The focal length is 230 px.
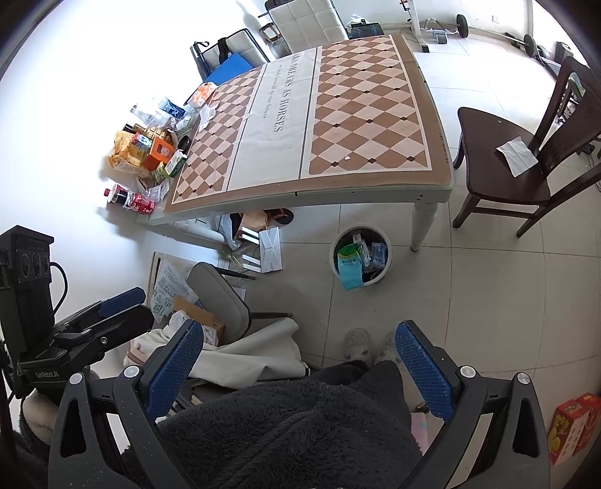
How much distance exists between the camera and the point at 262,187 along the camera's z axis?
60.6 centimetres

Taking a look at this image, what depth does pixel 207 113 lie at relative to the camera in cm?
83.3

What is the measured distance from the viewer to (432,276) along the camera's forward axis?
3.261ft

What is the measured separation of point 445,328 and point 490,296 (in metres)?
0.287

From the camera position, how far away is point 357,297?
3.757 feet

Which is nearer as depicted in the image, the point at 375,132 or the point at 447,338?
the point at 375,132

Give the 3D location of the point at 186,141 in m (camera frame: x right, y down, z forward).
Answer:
(-0.496, -0.507, 0.852)

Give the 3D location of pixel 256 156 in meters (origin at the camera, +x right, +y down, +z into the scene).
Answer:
(-0.124, -0.299, 0.643)

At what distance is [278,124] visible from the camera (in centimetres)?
63.3

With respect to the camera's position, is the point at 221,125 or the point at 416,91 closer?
the point at 416,91

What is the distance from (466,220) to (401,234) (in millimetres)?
375

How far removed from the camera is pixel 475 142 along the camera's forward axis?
24.35 inches

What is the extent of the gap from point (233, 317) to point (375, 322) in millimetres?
678

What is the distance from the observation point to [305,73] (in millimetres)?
642

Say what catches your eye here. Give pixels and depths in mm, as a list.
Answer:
- table [319, 120]: 565 mm
- grey chair [222, 297]: 944 mm
- round white trash bin [361, 258]: 964 mm
- crumpled white paper [206, 115]: 834 mm
- red cola bottle [132, 199]: 781 mm

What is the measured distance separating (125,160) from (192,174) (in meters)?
0.330

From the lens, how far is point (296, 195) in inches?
22.13
